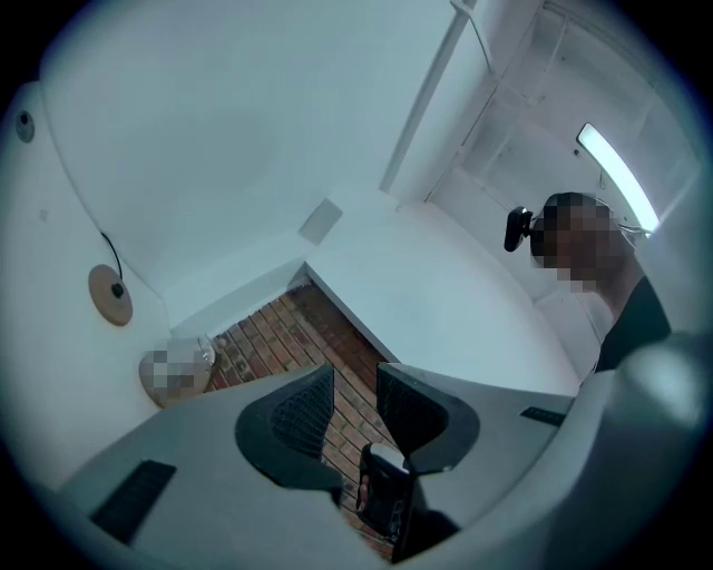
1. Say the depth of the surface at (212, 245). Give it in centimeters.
About 52cm
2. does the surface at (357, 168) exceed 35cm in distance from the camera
Yes
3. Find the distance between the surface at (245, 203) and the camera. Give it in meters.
About 0.52m
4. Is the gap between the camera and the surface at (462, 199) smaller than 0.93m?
No
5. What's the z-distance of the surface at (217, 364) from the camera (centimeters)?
About 55cm
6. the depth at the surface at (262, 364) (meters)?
About 0.62m
